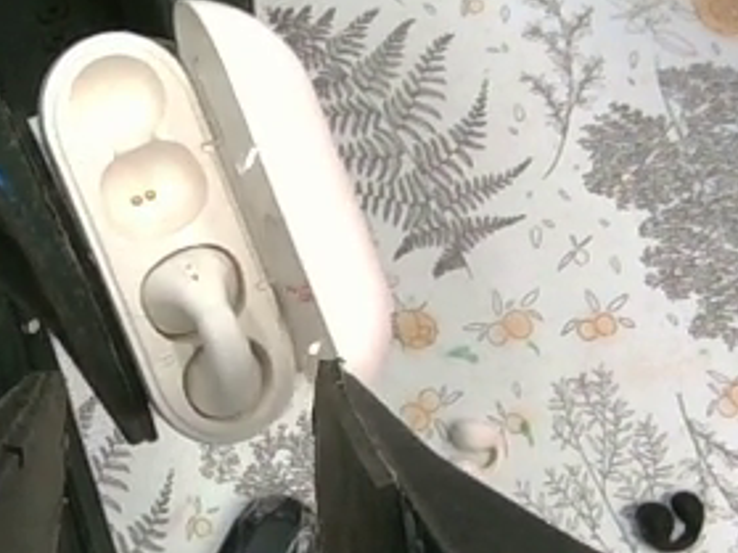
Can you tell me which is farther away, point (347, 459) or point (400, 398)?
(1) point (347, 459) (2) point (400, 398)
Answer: (2) point (400, 398)
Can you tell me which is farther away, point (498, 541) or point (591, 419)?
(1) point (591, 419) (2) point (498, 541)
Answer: (1) point (591, 419)
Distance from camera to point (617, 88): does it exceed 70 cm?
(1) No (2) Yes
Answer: (1) No
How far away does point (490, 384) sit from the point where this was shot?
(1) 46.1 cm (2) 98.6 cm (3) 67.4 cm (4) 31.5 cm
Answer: (1) 46.1 cm
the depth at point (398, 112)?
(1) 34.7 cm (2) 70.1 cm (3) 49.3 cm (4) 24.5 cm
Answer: (3) 49.3 cm
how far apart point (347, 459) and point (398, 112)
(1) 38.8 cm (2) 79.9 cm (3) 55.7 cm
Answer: (1) 38.8 cm
